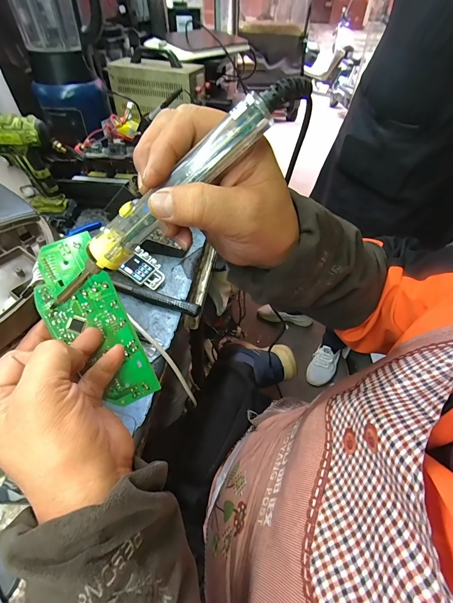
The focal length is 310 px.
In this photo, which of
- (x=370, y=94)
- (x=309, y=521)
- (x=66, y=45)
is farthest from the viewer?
(x=66, y=45)

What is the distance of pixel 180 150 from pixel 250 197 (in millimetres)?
51

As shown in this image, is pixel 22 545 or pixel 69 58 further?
pixel 69 58

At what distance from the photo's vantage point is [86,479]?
0.177 metres

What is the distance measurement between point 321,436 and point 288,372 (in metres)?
0.470

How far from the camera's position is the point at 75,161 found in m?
0.767

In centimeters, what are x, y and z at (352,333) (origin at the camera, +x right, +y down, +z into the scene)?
(15.9, 4.1, 38.5)

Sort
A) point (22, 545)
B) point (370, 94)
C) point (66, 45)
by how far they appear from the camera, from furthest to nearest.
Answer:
point (66, 45) → point (370, 94) → point (22, 545)

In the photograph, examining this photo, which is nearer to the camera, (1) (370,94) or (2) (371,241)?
(2) (371,241)

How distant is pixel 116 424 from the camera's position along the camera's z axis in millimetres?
230

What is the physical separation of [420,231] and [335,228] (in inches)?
24.59

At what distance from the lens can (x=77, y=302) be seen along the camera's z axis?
0.857ft

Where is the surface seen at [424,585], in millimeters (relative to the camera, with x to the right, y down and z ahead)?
(89, 128, 138)

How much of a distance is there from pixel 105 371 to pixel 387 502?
8.39 inches

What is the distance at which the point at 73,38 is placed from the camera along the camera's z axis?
2.355 feet

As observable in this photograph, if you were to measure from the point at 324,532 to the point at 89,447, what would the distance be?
0.522 ft

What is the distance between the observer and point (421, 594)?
13.7 cm

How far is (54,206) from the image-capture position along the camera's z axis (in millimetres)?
669

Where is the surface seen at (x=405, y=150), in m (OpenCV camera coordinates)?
(0.355, -0.300, 0.605)

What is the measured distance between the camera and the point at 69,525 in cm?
15.5

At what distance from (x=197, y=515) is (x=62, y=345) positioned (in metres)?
0.387

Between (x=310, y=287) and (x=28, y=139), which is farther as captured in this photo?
(x=28, y=139)

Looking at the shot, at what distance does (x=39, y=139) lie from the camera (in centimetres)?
56.6
